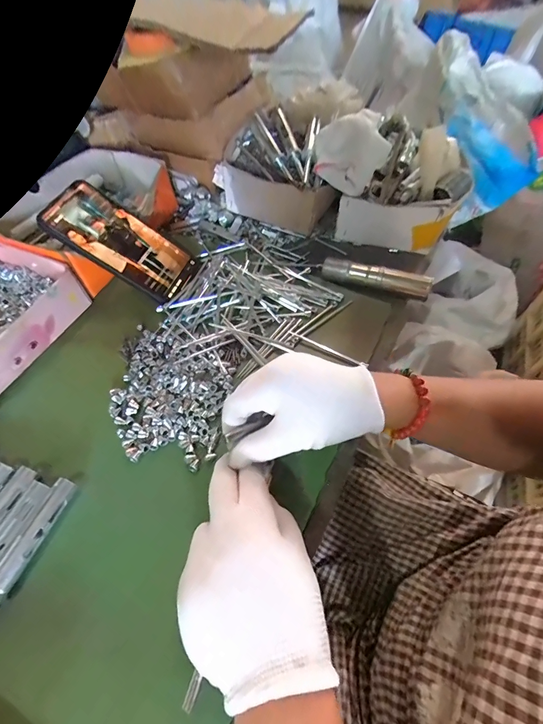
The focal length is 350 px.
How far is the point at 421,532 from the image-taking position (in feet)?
1.26

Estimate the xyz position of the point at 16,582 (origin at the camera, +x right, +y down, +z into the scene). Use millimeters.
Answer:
(-188, 162, 257)

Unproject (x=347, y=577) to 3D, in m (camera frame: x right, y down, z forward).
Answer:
(0.087, 0.248, 0.400)

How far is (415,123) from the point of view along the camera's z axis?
0.80 meters

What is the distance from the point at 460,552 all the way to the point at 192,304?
1.250 ft

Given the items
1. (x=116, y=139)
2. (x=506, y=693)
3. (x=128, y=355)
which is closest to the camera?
(x=506, y=693)

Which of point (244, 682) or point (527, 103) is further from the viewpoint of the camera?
point (527, 103)

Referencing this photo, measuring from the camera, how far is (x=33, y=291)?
0.39 meters

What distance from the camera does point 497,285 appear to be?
29.58 inches

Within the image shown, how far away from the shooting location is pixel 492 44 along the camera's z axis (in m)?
1.05

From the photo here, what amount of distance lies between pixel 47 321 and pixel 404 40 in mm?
1174

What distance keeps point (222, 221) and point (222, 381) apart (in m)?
0.25

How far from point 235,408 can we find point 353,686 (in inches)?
12.34

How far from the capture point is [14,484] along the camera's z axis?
28.8cm

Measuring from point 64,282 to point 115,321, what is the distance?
0.06 metres

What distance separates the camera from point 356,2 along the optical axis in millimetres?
2035

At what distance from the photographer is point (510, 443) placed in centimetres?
28.9

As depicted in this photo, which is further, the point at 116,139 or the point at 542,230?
the point at 542,230

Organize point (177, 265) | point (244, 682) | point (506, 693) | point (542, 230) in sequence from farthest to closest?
point (542, 230) → point (177, 265) → point (244, 682) → point (506, 693)

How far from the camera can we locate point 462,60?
709mm

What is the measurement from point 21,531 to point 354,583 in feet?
1.10

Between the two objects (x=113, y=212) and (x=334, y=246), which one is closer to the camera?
(x=113, y=212)

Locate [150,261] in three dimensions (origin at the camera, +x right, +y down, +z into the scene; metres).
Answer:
(-0.136, -0.114, 0.391)
